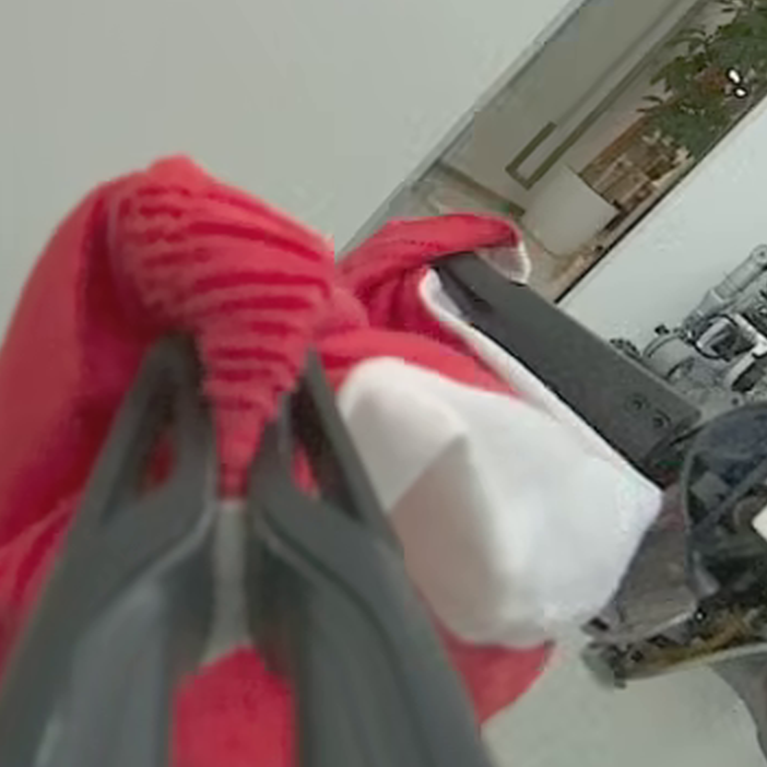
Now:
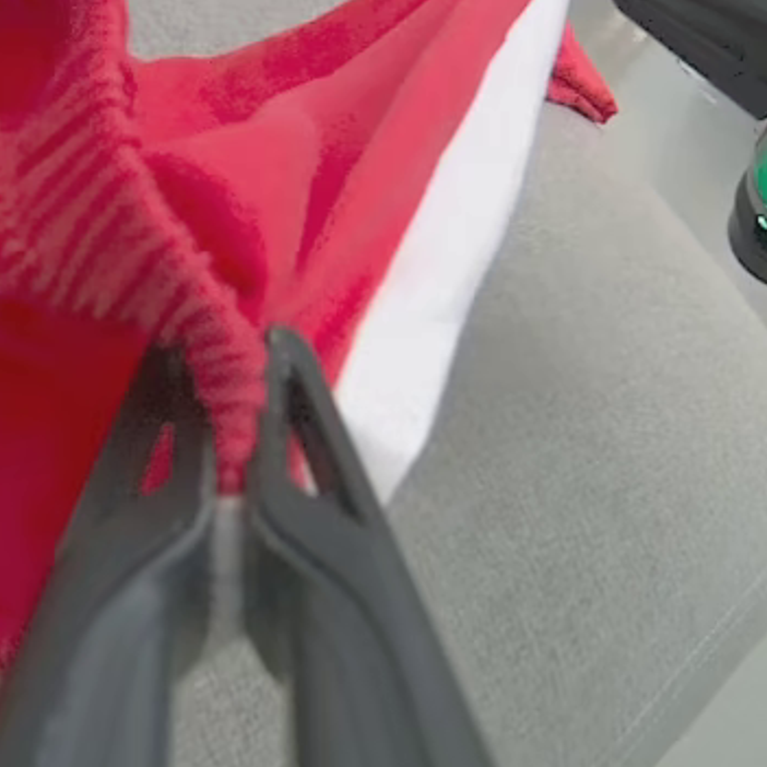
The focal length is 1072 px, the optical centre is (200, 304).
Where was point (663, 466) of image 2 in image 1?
out of view
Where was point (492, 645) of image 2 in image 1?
out of view
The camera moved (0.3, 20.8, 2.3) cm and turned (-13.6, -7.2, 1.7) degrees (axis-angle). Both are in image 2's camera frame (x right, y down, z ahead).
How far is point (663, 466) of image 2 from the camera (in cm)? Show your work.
In image 1: out of view, so can't triangulate
Depth: about 40.1 cm
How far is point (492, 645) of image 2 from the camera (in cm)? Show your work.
In image 1: out of view, so can't triangulate
Depth: about 28.7 cm
